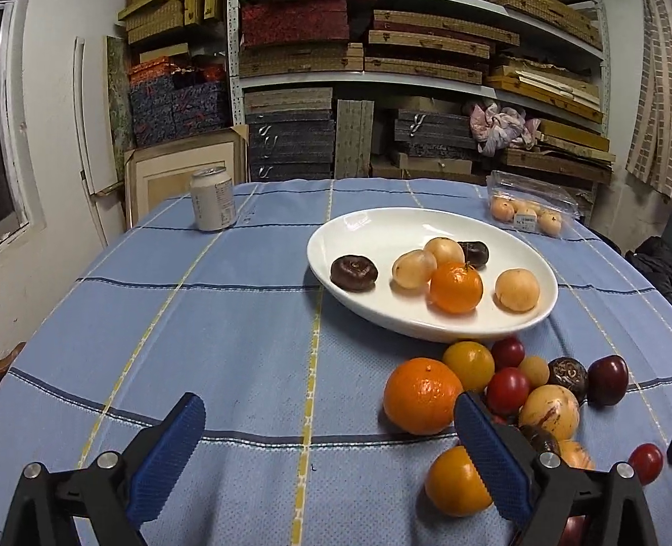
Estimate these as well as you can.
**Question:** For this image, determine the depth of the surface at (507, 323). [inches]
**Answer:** 9.5 in

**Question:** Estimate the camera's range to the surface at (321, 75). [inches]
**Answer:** 45.0 in

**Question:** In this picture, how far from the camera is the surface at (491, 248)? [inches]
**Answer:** 13.9 in

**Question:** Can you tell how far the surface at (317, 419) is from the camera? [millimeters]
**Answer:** 180 mm

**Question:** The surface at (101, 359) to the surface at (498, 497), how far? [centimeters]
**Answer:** 29.7 cm

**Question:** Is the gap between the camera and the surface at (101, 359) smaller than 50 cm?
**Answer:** Yes

